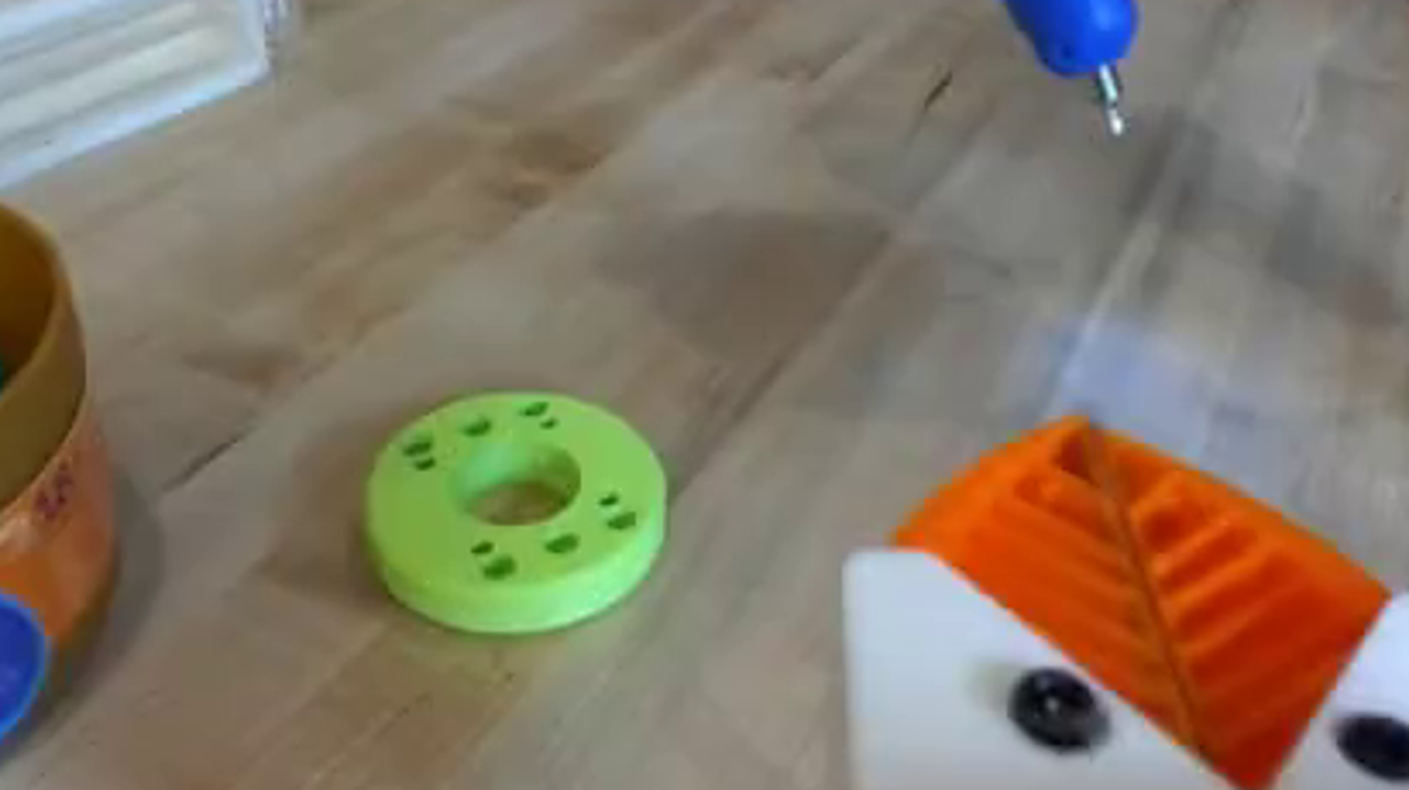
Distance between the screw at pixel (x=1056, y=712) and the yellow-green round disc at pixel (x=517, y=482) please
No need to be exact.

~29 centimeters

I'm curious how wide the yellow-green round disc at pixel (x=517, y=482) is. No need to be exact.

~9 centimeters

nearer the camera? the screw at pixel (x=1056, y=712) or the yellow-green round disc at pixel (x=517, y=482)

the screw

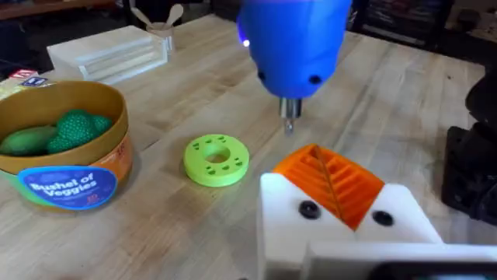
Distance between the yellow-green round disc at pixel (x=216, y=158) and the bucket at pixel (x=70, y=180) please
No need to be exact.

~18 centimeters

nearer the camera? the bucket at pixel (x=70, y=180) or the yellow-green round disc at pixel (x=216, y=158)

the bucket

